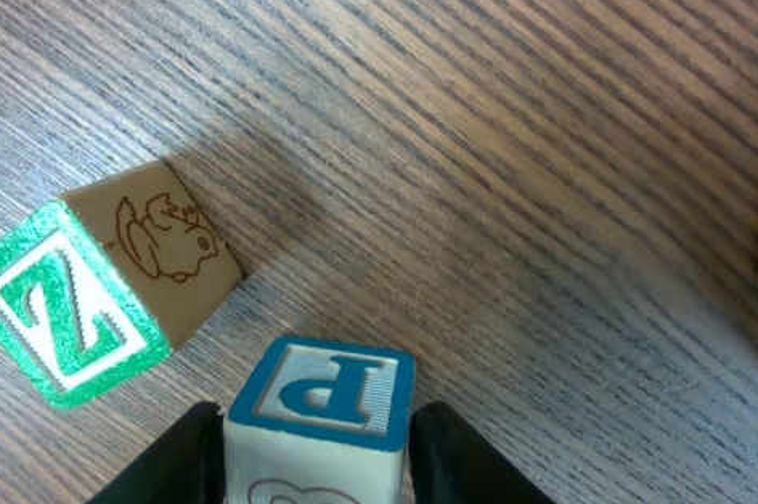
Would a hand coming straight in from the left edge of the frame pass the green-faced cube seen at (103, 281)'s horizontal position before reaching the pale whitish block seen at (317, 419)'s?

yes

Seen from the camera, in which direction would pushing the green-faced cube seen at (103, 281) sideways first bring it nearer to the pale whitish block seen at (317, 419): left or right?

right

